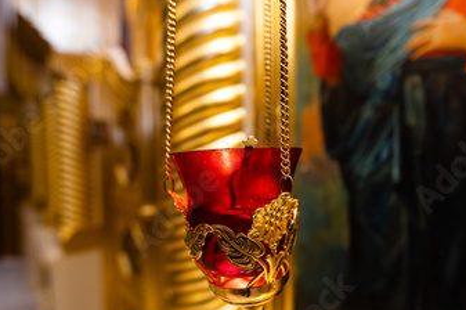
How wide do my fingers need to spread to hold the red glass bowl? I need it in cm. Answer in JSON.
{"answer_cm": 9.0}
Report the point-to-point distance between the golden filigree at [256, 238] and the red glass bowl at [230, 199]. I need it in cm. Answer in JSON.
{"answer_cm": 3.2}
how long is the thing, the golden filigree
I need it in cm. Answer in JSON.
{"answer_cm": 6.9}
